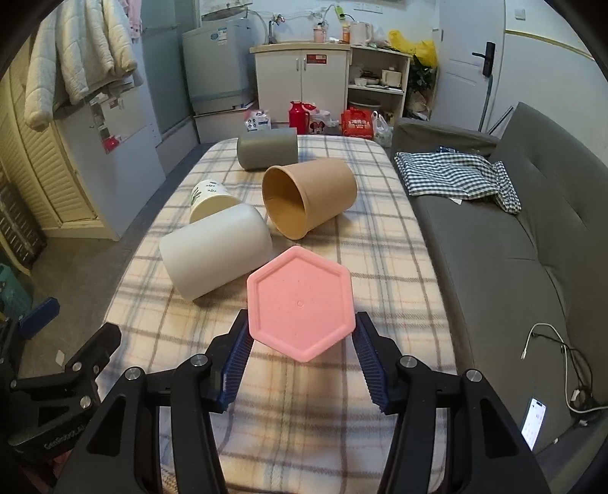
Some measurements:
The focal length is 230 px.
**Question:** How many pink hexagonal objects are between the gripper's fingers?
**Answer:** There is one pink hexagonal object between the fingers.

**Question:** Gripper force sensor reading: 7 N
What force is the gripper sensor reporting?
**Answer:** The gripper force sensor is reporting 7 N.

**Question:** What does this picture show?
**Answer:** Black robot gripper fingers are around a pink hexagonal object over a table with a plaid cloth, where several cup-like containers lie on their sides, with a dark sofa to the right and a white cabinet in the background.

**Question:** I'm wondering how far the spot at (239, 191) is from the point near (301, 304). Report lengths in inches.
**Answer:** 11.8

